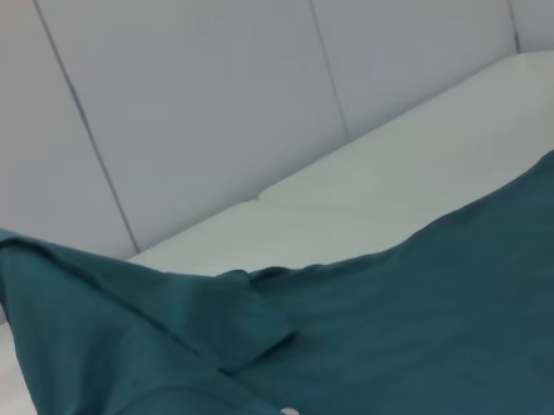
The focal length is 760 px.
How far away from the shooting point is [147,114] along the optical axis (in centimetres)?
102.5

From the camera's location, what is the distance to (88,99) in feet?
3.22

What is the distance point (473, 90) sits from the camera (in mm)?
1250

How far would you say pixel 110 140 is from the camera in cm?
100.3

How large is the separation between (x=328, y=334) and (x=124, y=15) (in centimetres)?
56.0

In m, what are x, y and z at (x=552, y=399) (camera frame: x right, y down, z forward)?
(0.167, 0.117, 0.472)

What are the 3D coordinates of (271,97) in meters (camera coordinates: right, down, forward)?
(-0.008, -0.162, 1.129)

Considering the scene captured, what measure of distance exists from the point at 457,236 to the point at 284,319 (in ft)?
0.65

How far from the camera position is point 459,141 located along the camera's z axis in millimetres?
1026

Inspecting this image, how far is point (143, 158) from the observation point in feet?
3.38

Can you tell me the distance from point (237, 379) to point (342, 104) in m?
0.68

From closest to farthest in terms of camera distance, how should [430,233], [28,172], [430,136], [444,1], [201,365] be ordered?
[201,365] < [430,233] < [28,172] < [430,136] < [444,1]

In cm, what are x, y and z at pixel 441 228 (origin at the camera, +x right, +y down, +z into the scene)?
(16.4, 2.2, 77.1)

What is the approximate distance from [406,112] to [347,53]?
14.8cm

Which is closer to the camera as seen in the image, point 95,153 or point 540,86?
point 95,153

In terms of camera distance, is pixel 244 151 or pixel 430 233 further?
pixel 244 151

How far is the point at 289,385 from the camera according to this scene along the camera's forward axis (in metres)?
0.58

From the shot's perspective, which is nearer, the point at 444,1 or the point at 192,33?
the point at 192,33

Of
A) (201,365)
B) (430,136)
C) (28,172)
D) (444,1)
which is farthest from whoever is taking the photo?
(444,1)

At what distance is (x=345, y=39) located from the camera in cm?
118.9

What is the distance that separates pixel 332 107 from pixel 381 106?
0.332 feet

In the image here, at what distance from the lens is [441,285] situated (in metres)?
0.65

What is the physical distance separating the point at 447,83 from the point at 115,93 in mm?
601
